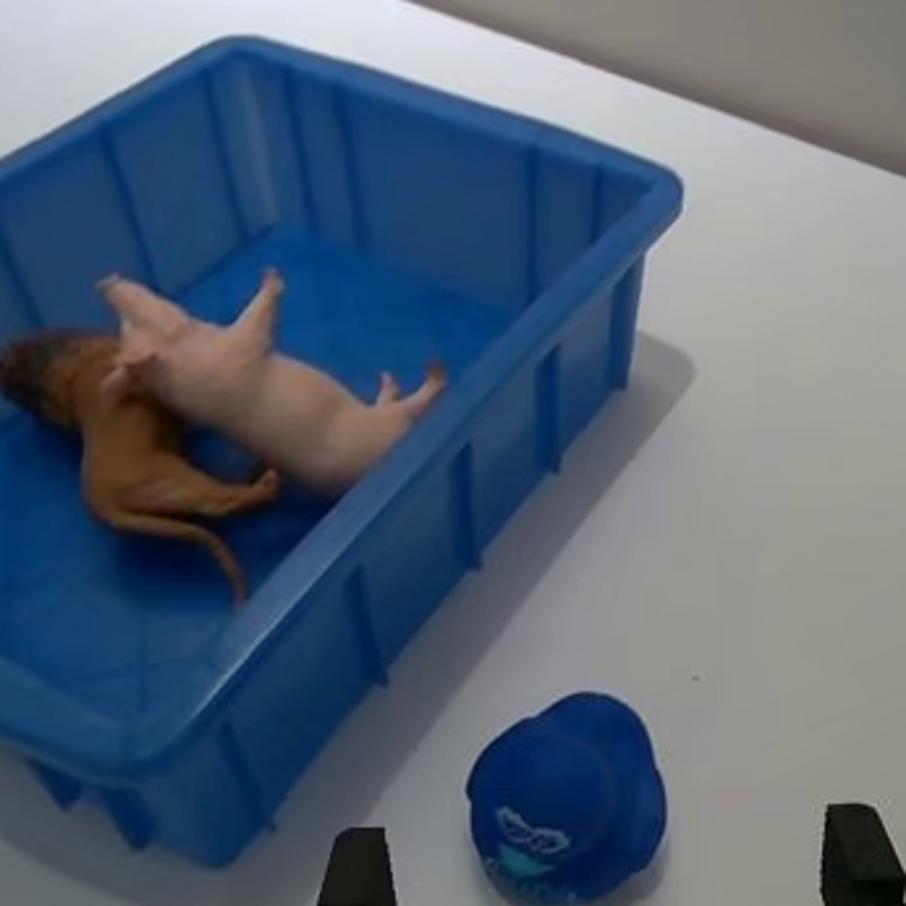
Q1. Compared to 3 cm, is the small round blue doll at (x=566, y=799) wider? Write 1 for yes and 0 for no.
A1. 1

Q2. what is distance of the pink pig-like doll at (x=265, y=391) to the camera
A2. 27.9 cm

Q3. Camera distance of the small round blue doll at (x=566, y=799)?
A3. 22.1 cm

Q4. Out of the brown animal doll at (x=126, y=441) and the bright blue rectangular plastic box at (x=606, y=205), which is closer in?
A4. The brown animal doll

